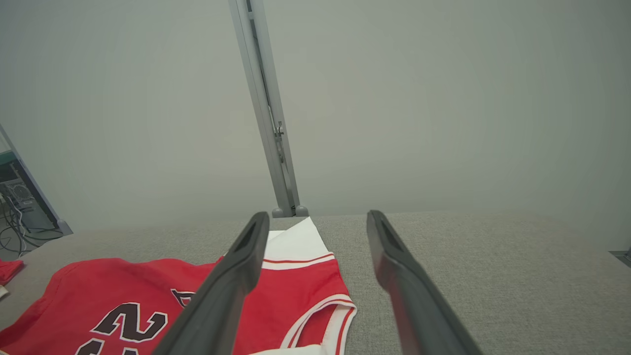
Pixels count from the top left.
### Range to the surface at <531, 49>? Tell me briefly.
19in or so.

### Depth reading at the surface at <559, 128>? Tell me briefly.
Around 21in.

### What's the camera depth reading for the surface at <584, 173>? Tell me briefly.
Roughly 22in.

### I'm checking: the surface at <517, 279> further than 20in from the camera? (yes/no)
no

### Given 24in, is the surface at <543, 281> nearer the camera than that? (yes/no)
yes

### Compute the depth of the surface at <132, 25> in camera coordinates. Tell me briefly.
About 23in.

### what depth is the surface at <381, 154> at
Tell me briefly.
I'd estimate 25in.

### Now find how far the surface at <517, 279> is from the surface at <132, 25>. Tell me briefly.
It's about 36in.

